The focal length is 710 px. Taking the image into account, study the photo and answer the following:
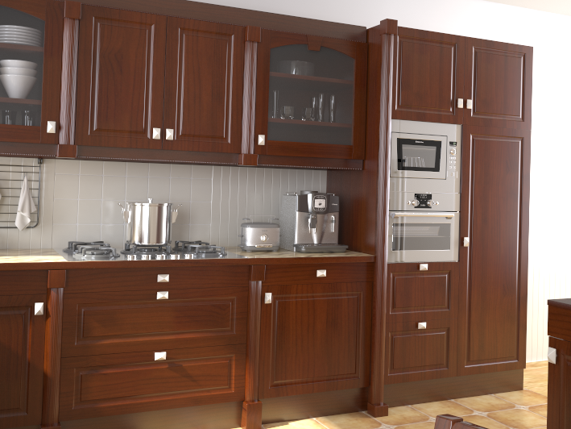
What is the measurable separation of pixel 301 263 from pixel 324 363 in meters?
0.54

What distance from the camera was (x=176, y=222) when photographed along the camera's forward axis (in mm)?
3882

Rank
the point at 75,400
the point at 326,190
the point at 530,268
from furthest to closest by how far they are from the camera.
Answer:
the point at 530,268
the point at 326,190
the point at 75,400

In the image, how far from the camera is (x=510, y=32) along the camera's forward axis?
474 centimetres

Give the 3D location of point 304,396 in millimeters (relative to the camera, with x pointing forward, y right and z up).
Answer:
(3617, 99, -903)

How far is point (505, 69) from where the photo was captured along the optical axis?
401 cm

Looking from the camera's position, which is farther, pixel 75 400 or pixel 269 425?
pixel 269 425

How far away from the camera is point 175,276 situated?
3.30m

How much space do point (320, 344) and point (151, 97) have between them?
146 cm

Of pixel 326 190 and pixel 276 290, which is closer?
pixel 276 290

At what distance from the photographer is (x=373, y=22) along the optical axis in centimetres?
430

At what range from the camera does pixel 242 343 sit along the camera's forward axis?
344 cm

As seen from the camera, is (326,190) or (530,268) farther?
(530,268)

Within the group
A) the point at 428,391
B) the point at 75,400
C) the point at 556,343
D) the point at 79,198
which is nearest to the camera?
the point at 556,343

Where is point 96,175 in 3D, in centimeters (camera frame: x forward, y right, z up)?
(370, -97, 20)

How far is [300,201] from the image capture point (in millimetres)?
3771

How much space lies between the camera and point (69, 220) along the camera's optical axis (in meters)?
3.67

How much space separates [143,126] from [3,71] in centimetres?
63

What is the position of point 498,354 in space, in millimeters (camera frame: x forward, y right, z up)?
(4075, 1219, -800)

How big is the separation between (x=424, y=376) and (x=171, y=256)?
1.55 m

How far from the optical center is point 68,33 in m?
3.15

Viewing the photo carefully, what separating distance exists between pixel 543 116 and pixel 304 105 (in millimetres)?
2118

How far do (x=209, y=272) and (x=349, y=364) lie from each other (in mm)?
899
